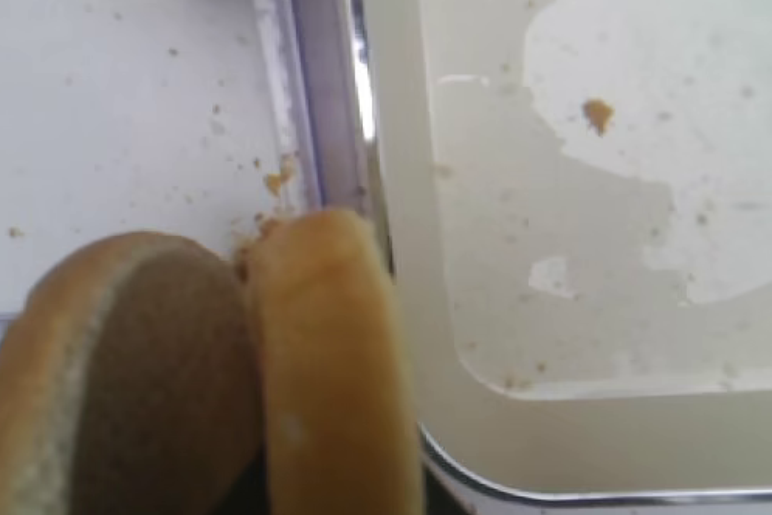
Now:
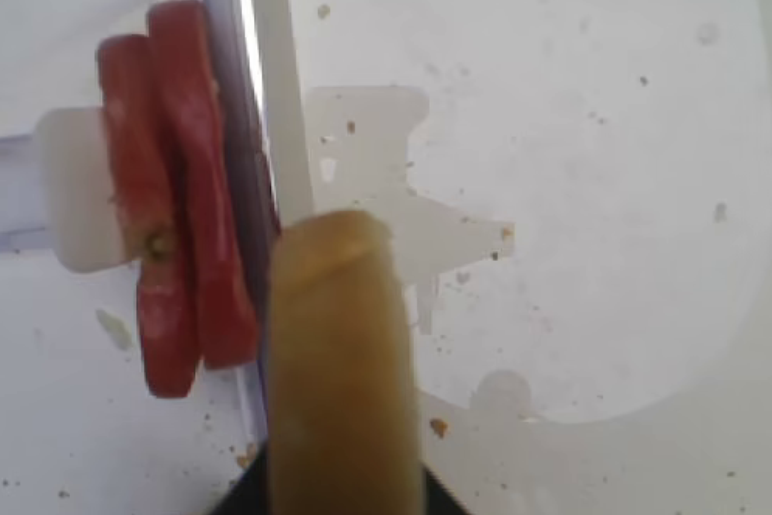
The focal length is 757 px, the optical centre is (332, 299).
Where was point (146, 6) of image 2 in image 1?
out of view
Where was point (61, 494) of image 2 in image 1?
[12, 233]
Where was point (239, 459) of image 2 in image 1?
[269, 181]
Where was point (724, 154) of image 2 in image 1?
out of view
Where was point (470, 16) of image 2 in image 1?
out of view
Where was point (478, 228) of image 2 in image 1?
out of view
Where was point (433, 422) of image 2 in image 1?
[584, 112]
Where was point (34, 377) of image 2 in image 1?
out of view
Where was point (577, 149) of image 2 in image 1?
out of view
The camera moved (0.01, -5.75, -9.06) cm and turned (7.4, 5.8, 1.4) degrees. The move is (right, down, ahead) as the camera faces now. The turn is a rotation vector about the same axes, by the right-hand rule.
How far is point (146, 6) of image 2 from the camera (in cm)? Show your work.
Same point in image 1: out of view, so can't triangulate
Depth: about 22.2 cm
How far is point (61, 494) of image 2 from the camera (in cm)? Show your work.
Same point in image 1: (12, 233)
Lens distortion: small
With the camera's turn undone = (12, 233) rotated by (-7.4, -5.8, -1.4) degrees = (-82, 339)
Shift in y = 339 - 494 = -155 px
Pixels from centre = 339 - 299 = 40 px
Depth = (focal length * move down - pixels from centre * move ahead) / shift = (757 * (-5.75) - 40 * (-9.06)) / (-155) = (-4352.75 - (-362.4)) / (-155) = -3990.35 / (-155) = 25.7 cm
